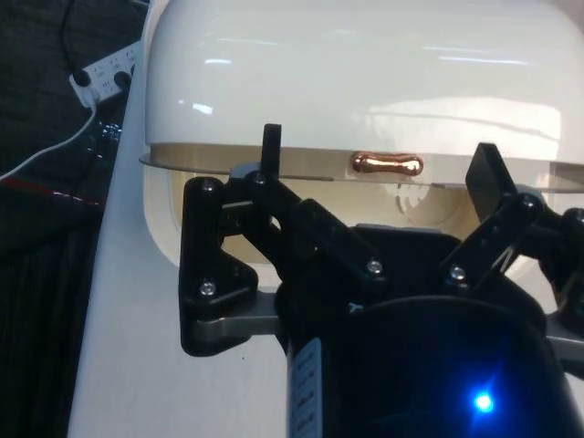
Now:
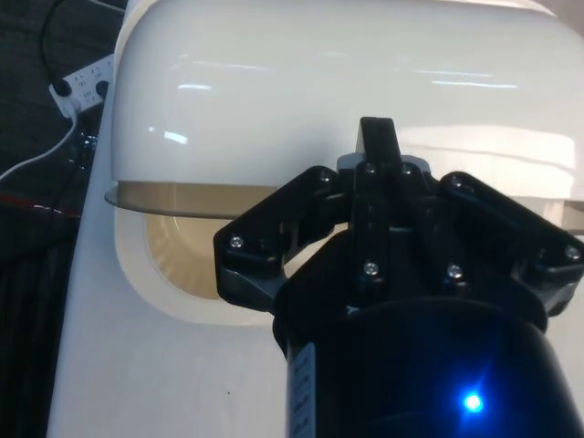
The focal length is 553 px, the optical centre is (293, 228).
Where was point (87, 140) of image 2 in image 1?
[105, 130]
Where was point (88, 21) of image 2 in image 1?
[106, 13]
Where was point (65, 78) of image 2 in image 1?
[84, 69]
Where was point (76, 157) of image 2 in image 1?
[94, 146]
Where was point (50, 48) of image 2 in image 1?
[70, 40]
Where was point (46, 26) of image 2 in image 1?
[66, 18]
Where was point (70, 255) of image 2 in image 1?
[90, 238]
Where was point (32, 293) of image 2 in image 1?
[53, 275]
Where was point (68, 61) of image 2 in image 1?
[88, 52]
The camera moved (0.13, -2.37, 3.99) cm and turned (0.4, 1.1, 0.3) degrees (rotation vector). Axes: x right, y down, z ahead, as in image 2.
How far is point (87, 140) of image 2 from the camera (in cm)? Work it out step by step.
In image 1: (105, 130)
Lens distortion: small
With the camera's turn undone = (105, 130) rotated by (-0.4, -1.1, -0.3) degrees = (93, 134)
Disparity in x = 93 - 87 = 6 px, too small to triangulate
Estimated depth: about 133.3 cm
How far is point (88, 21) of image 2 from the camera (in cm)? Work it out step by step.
In image 1: (106, 13)
Lens distortion: small
With the camera's turn undone = (106, 13) rotated by (-0.4, -1.1, -0.3) degrees = (93, 17)
Disparity in x = 93 - 88 = 5 px, too small to triangulate
Estimated depth: about 130.7 cm
